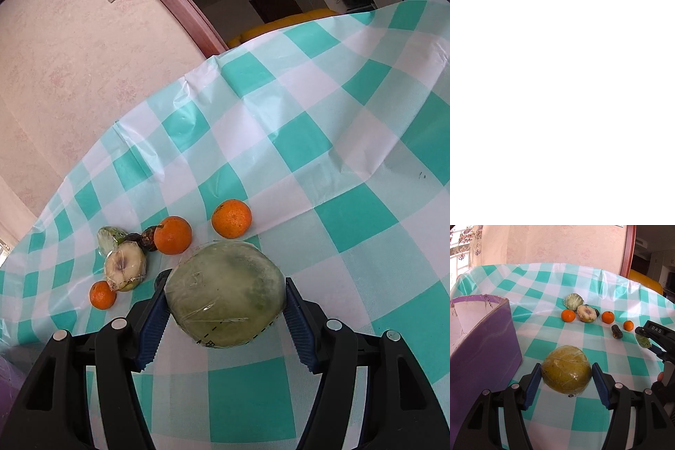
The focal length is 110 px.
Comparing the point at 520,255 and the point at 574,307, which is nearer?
the point at 574,307

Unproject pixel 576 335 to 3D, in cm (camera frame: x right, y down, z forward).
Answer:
(3.4, -0.5, 26.6)

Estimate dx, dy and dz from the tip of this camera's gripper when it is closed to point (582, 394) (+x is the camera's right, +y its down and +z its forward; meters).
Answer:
(0.025, 0.054, 0.021)

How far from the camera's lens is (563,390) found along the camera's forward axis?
3.84 inches

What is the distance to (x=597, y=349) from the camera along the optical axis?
233 millimetres

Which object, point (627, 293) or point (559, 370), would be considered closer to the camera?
point (559, 370)

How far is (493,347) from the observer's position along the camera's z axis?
10.2cm

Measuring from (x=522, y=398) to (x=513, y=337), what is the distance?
0.102m

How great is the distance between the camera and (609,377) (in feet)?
0.273

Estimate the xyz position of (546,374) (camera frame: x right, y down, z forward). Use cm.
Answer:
(-1.6, 3.8, 10.6)

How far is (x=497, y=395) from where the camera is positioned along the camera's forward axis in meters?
0.067

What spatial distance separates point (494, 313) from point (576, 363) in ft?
0.331

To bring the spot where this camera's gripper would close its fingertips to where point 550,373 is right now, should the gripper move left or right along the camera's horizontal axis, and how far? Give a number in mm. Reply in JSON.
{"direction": "left", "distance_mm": 19}

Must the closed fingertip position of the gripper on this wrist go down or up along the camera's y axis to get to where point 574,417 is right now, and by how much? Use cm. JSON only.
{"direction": "down", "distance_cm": 7.7}

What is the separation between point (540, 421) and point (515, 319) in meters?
0.281

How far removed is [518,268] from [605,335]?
447 mm

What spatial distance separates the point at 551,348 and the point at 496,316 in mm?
144

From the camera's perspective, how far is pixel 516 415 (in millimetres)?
46

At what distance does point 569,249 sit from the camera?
585mm

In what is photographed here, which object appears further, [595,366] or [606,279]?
[606,279]

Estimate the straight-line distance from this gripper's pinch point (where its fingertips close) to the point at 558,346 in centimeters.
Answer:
10.3

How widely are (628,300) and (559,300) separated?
28.2cm

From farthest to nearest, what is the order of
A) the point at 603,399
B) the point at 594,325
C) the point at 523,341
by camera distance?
the point at 594,325
the point at 523,341
the point at 603,399

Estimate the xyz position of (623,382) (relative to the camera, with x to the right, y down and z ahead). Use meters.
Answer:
(0.117, 0.085, 0.166)

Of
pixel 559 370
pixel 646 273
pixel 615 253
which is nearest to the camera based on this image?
pixel 559 370

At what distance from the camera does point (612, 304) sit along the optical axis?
37.7 centimetres

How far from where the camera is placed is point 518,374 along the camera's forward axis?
0.554 feet
